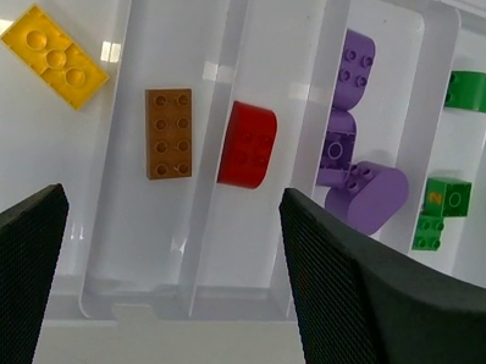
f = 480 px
How far must the arm move sideways so the gripper is aligned with the red lego located at [253, 127]?
Looks like 5.0 cm right.

From the jaws, how far left or right is the yellow brick located at [36, 37]?
Just about 9.1 cm left.

From the jaws, how far left or right is the green brick located at [473, 88]?
Probably 23.2 cm right.

please estimate depth for the green brick located at [473, 88]
38.4 cm or so.

The red lego located at [253, 127]: still ahead of the fingertips after they advance 30 cm in the direction they face?
no

